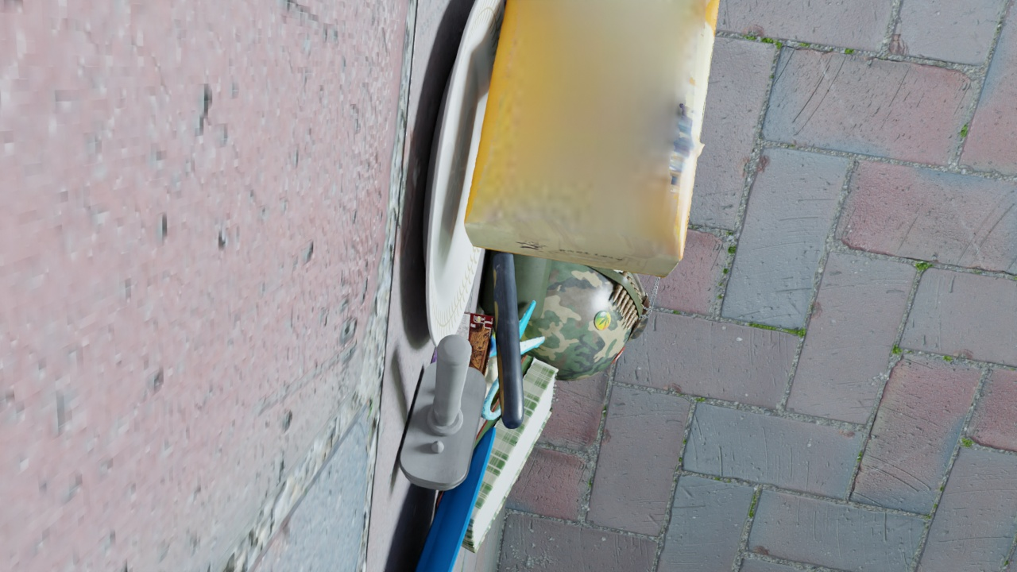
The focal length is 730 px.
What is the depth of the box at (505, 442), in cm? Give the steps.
Opposite edges: (548, 364), (466, 548)
True span ≈ 22.5 cm
Span in pixels = √((548 - 466)² + (548 - 364)²) = 201 px
Distance from the camera = focal length · true span / span in pixels = 730 · 22.5 / 201 = 81.7 cm
